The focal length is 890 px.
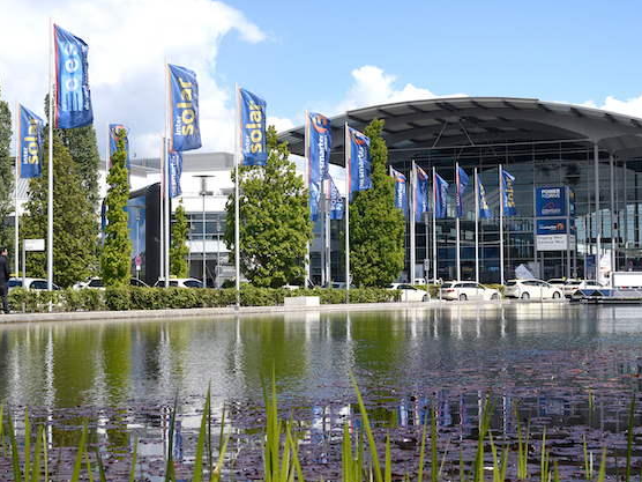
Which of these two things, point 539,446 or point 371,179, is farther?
point 371,179

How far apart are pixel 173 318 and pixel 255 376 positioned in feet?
66.0

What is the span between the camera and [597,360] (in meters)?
13.3

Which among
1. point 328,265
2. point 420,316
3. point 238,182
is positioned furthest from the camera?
point 328,265

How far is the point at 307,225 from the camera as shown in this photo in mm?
47380

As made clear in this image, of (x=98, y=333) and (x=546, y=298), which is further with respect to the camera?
(x=546, y=298)

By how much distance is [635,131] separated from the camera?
223ft

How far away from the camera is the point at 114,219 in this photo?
40.0 meters

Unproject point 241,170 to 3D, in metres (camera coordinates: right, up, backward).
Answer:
(-4.03, 3.59, -45.64)

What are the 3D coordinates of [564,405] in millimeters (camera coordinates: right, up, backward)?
(2273, -1533, -8358)

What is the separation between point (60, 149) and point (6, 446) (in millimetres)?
54205

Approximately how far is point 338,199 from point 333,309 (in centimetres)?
1315

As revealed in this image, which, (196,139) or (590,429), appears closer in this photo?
(590,429)

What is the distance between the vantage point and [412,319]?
1233 inches

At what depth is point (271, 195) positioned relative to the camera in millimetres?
46041

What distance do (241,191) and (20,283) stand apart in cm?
1251

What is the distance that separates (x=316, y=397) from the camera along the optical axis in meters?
9.14

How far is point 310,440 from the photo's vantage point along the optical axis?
6.48m

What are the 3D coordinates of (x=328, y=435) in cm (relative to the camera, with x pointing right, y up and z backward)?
(6, -147, -678)

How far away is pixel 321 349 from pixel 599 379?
649cm

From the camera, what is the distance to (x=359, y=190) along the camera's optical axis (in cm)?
5033

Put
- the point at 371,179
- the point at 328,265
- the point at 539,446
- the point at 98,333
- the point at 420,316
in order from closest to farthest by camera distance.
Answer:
the point at 539,446 < the point at 98,333 < the point at 420,316 < the point at 371,179 < the point at 328,265

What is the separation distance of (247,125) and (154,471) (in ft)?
114
